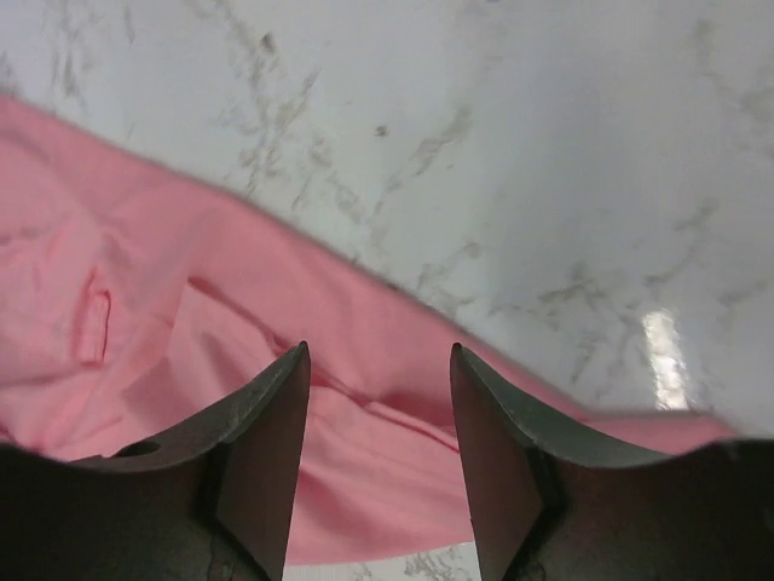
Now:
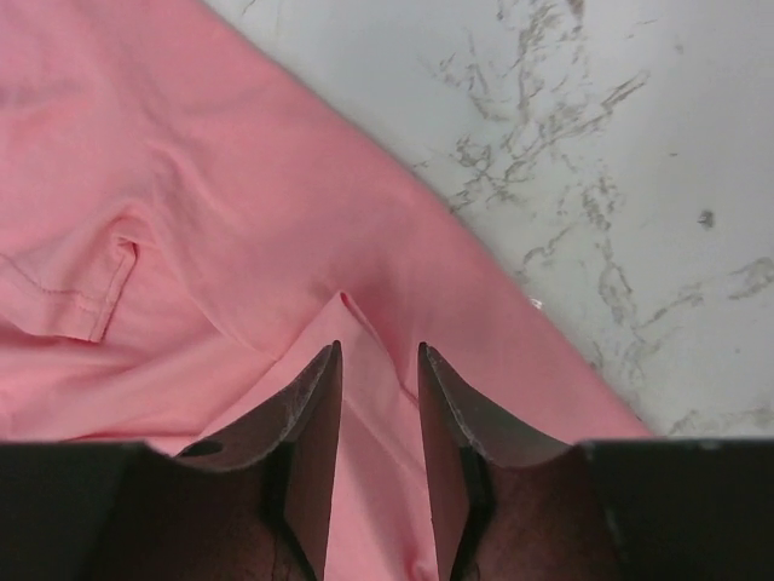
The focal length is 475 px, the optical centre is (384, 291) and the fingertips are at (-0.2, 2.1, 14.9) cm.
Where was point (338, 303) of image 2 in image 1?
[189, 286]
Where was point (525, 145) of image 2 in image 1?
[271, 139]
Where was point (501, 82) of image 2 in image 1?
[249, 110]
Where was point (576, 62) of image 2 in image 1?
[281, 78]
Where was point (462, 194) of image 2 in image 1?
[249, 184]
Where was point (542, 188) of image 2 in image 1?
[287, 159]
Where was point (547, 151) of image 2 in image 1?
[283, 136]
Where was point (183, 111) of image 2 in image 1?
[110, 205]
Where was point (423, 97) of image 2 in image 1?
[216, 139]
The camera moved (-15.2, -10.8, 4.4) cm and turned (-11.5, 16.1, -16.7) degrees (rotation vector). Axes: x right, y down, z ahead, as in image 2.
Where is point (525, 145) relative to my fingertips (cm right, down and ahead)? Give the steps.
In image 1: (271, 139)
Lens distortion: small
Corrected for the turn = (271, 139) rotated by (11.5, -16.1, 16.7) degrees = (174, -53)
Disparity in x = 174 - 525 = -351 px
Pixels from centre = 174 - 384 = -210 px
Depth = (focal length · move right - pixels from centre · move ahead) / disparity = (475 · (-15.2) - (-210) · 4.4) / (-351) = (-7220 - (-924)) / (-351) = -6296 / (-351) = 17.9 cm
Right of the camera = (x - centre x) · depth / focal length = (525 - 384) · 17.9 / 475 = 5.3 cm
Down from the camera = (y - centre y) · depth / focal length = (145 - 291) · 17.9 / 475 = -5.5 cm
Offset = (right, down, depth) - fingertips = (5.3, -5.5, 17.9) - (-0.2, 2.1, 14.9) = (5.5, -7.6, 3.0) cm
Would the fingertips close on that exact spot? no
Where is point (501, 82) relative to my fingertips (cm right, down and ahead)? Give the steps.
In image 1: (249, 110)
Lens distortion: small
Corrected for the turn = (249, 110) rotated by (11.5, -16.1, 16.7) degrees = (154, -104)
Disparity in x = 154 - 501 = -347 px
Pixels from centre = 154 - 384 = -230 px
Depth = (focal length · move right - pixels from centre · move ahead) / disparity = (475 · (-15.2) - (-230) · 4.4) / (-347) = (-7220 - (-1012)) / (-347) = -6208 / (-347) = 17.9 cm
Right of the camera = (x - centre x) · depth / focal length = (501 - 384) · 17.9 / 475 = 4.4 cm
Down from the camera = (y - centre y) · depth / focal length = (82 - 291) · 17.9 / 475 = -7.9 cm
Offset = (right, down, depth) - fingertips = (4.4, -7.9, 17.9) - (-0.2, 2.1, 14.9) = (4.6, -10.0, 3.0) cm
Would the fingertips close on that exact spot? no
